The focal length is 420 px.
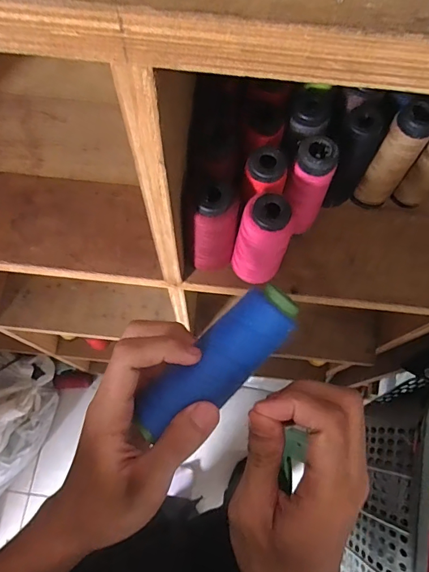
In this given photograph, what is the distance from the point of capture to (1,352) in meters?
1.064

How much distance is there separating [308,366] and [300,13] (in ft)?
3.010

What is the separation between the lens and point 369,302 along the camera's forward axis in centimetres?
41.7

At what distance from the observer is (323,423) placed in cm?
20.3

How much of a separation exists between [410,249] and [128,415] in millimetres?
342

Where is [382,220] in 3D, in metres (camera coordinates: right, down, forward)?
(0.178, -0.070, 0.444)

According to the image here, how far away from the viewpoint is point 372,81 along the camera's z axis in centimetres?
16.5

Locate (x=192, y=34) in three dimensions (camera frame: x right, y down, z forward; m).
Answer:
(-0.008, -0.092, 0.154)

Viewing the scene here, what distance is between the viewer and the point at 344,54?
156 millimetres

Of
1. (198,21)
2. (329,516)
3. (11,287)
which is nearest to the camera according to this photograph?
(198,21)

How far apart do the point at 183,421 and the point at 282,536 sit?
74 mm

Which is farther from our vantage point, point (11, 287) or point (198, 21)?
point (11, 287)

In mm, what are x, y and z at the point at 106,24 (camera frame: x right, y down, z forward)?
(-39, -95, 152)

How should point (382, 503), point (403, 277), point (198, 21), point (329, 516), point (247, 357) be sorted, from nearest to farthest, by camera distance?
point (198, 21), point (329, 516), point (247, 357), point (403, 277), point (382, 503)

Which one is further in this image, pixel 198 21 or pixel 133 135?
pixel 133 135

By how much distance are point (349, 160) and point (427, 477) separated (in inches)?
15.70

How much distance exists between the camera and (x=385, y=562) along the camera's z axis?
56.1cm

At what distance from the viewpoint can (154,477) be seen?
0.729 ft

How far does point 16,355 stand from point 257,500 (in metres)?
1.021

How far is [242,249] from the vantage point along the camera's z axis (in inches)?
14.20

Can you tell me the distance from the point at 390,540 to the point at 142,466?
0.498 meters

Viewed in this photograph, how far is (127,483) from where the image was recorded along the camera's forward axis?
223 millimetres

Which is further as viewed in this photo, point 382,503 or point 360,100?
point 382,503
